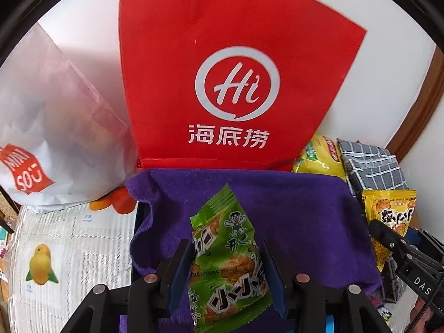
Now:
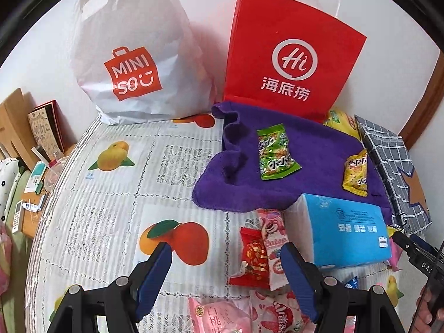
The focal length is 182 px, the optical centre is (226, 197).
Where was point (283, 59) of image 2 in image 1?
[217, 90]
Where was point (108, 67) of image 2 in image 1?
[2, 160]
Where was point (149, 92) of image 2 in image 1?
[45, 187]
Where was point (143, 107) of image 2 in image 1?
[51, 199]
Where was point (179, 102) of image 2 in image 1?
[84, 188]
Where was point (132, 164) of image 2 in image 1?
[57, 281]
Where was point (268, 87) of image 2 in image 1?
[199, 138]
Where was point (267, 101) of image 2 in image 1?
[205, 157]
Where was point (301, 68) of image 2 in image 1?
[251, 99]
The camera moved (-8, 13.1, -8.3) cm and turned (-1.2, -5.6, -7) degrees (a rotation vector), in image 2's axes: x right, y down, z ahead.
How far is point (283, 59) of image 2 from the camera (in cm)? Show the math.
Same point in image 1: (217, 90)
Lens distortion: too large to triangulate
Depth by eye ≈ 23.3 cm
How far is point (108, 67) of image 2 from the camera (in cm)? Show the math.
Same point in image 1: (2, 160)
Lens distortion: too large to triangulate
Depth by eye ≈ 18.9 cm
